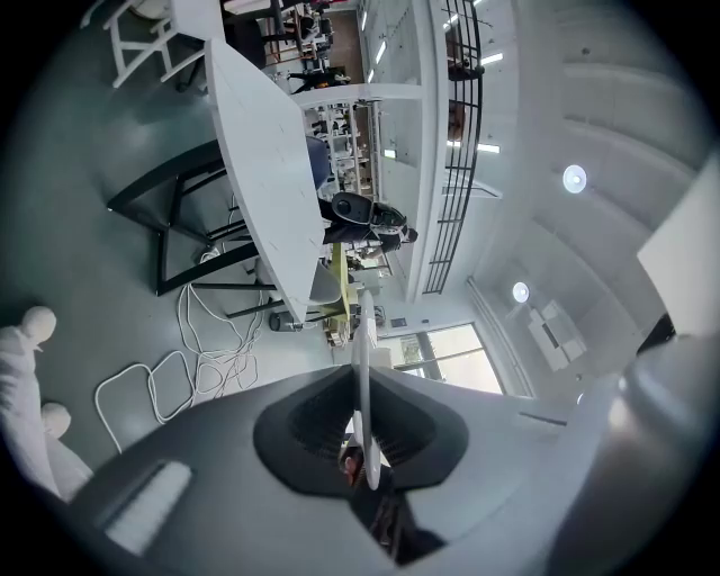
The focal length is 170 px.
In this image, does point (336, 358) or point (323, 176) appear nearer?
point (323, 176)

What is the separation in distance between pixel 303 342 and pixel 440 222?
3742mm

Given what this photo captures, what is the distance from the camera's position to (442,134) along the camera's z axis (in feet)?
7.038

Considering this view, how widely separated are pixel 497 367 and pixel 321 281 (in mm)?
4854

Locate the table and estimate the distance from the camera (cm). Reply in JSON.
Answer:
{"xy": [264, 170], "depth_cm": 31.3}

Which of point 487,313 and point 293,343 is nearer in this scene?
point 293,343

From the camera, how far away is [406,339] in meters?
4.519

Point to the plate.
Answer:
(362,349)

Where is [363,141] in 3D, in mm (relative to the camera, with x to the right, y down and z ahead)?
(97, -2937, 2877)

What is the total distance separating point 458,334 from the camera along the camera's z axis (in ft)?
14.300

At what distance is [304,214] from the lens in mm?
615

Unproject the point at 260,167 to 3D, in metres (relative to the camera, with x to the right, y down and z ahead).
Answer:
(-0.213, -0.254, 0.294)

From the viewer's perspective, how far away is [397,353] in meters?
4.305

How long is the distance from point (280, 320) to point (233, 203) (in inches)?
45.11

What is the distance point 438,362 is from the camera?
3.981 metres

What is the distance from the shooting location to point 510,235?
11.481 ft

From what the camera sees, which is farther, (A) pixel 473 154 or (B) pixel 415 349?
(B) pixel 415 349

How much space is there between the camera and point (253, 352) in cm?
116.6

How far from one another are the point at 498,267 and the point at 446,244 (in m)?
1.974
